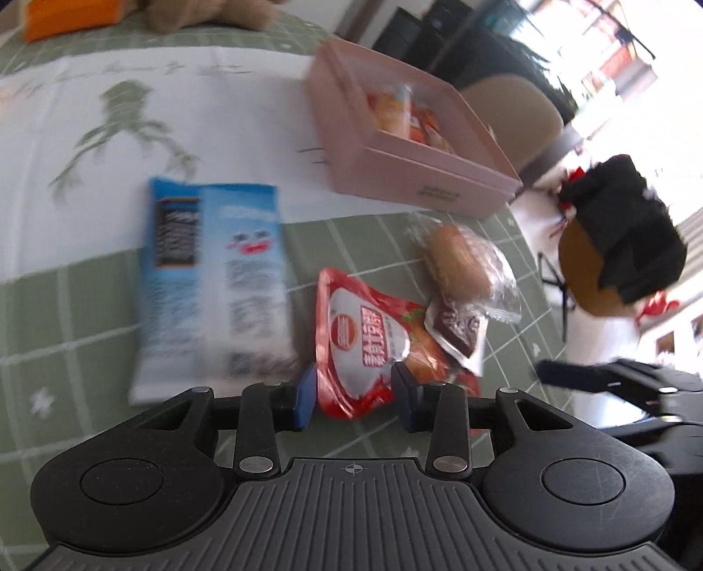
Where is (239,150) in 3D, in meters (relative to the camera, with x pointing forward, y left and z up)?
(0.234, 0.089, 0.112)

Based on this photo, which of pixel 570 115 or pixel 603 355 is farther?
pixel 603 355

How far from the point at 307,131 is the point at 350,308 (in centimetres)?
19.9

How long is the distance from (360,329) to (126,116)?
10.02 inches

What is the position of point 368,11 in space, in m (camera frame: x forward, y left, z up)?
(2.149, -0.150, 2.499)

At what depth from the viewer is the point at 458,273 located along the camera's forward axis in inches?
9.29

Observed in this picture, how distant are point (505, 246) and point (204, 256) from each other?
0.319 meters

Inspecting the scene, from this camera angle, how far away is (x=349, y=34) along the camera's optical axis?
238.8 cm

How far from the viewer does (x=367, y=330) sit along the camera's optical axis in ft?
0.547

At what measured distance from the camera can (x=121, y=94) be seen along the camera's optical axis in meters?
0.203

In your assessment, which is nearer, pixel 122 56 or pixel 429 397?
pixel 429 397

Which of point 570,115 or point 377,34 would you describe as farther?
point 377,34

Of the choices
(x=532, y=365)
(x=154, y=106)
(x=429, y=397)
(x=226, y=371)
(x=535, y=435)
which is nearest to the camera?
(x=535, y=435)

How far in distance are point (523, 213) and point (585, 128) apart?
35.81 inches

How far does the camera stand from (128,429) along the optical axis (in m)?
0.065

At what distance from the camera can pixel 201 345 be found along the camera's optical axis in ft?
0.471

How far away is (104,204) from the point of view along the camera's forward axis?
6.38 inches

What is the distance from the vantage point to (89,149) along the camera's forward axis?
0.169 metres

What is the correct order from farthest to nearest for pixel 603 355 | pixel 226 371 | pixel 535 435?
1. pixel 603 355
2. pixel 226 371
3. pixel 535 435

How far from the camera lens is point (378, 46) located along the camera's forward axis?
5.976 feet

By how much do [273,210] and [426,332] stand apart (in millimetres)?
132

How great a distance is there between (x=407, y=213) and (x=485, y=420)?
0.753 feet

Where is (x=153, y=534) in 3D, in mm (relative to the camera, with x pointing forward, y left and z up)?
(37, 34, -42)
